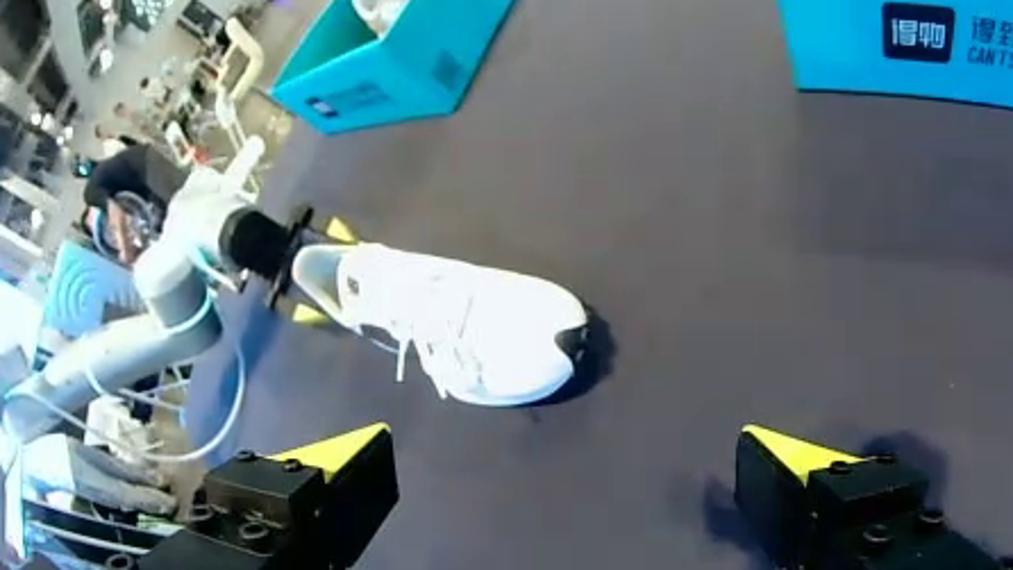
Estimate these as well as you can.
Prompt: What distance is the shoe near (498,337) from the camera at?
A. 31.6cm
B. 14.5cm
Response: A

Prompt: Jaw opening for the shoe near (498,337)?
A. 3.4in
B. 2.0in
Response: A

